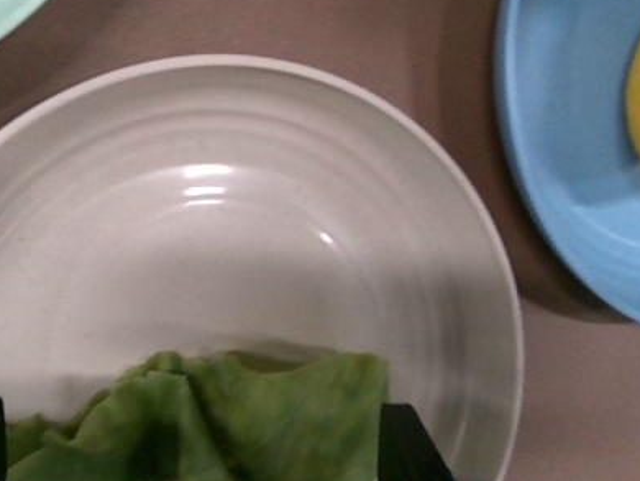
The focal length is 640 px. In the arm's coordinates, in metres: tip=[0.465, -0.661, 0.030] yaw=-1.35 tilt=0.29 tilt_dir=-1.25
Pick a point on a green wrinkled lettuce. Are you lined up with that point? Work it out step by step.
Green wrinkled lettuce: at (269, 452)
Spot straight below the gripper: (179, 408)
Gap right in the picture ≈ 0.024 m
Gap up in the picture ≈ -0.013 m
Picture right, in the arm's axes = (cos(yaw), sin(yaw)) = (cos(-1.35), sin(-1.35)) = (0.219, -0.976)
Picture up, in the arm's axes = (-sin(yaw), cos(yaw)) = (0.976, 0.219)
Move = gap right × picture right + gap up × picture up = 0.024 × (0.219, -0.976) + (-0.013) × (0.976, 0.219) = (-0.007, -0.026) m
Goal = tip + move = (0.465, -0.661) + (-0.007, -0.026) = (0.458, -0.687) m
Distance to move = √((-0.007)² + (-0.026)²) = 0.027 m
Lined up (within 0.02 m)? 0.027 ≥ 0.02, so no
